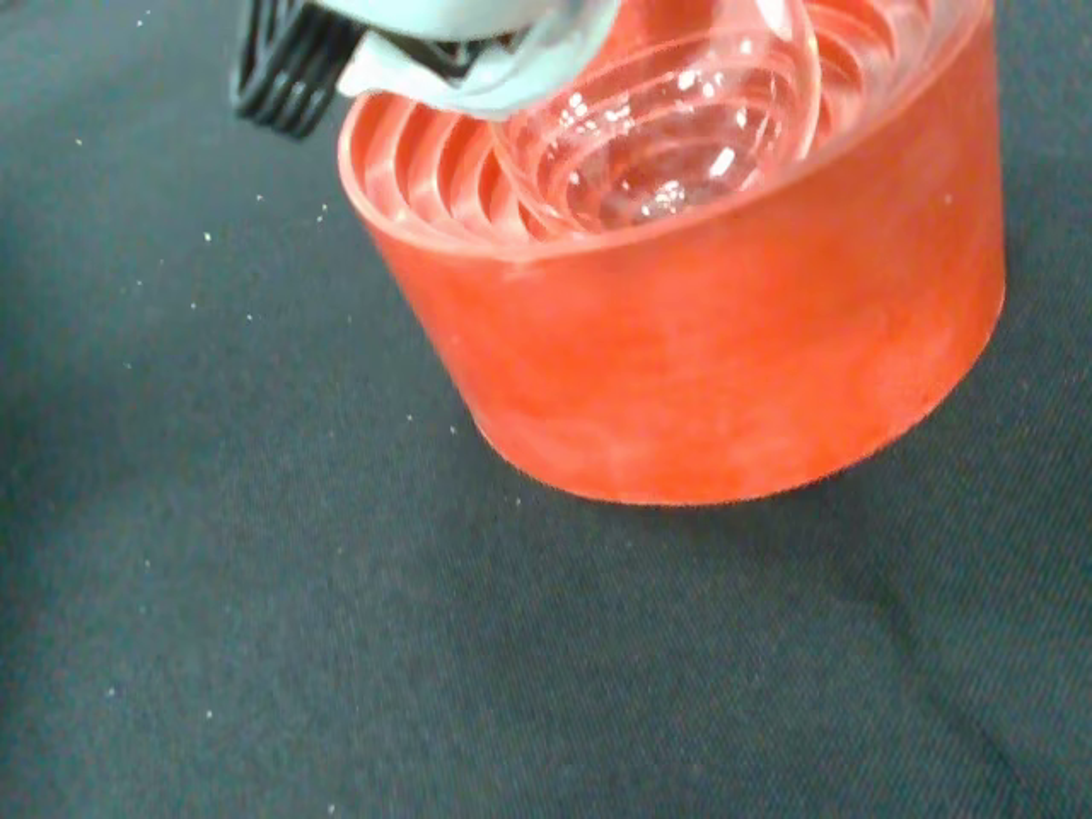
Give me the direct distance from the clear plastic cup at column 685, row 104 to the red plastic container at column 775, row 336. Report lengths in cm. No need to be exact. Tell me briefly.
Around 5 centimeters.
